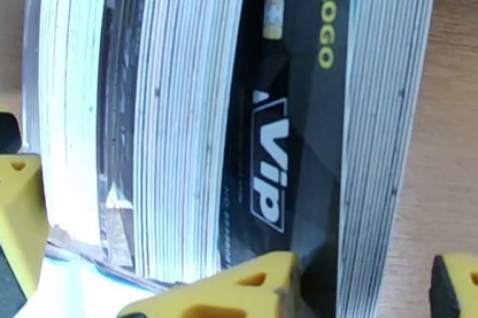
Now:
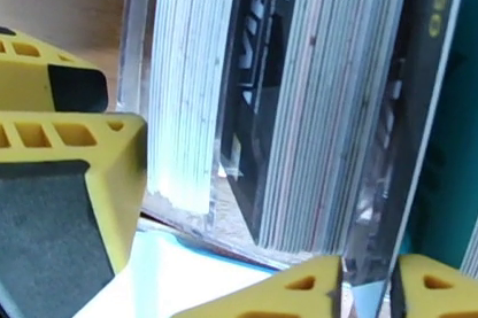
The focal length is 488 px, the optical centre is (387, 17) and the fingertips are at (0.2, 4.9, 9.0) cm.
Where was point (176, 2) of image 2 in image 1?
[54, 56]
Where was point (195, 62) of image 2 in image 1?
[74, 109]
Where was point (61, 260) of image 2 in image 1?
out of view
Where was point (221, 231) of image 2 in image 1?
[114, 260]
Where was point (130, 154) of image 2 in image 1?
[30, 191]
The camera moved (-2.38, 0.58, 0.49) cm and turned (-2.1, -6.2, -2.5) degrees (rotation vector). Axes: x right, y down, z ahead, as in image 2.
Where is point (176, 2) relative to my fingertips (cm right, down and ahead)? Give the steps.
In image 1: (54, 56)
Lens distortion: too large to triangulate
Depth ~ 10.0 cm
Right of the camera ~ -4.6 cm
Down from the camera ~ -0.3 cm
Offset = (right, down, depth) - fingertips = (-4.6, -0.3, 10.0) - (0.2, 4.9, 9.0) = (-4.8, -5.2, 1.0) cm
Between the fingers? no
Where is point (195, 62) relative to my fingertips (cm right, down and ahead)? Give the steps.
In image 1: (74, 109)
Lens distortion: too large to triangulate
Depth ~ 10.3 cm
Right of the camera ~ -4.3 cm
Down from the camera ~ 1.0 cm
Offset = (right, down, depth) - fingertips = (-4.3, 1.0, 10.3) - (0.2, 4.9, 9.0) = (-4.5, -3.9, 1.3) cm
Between the fingers? no
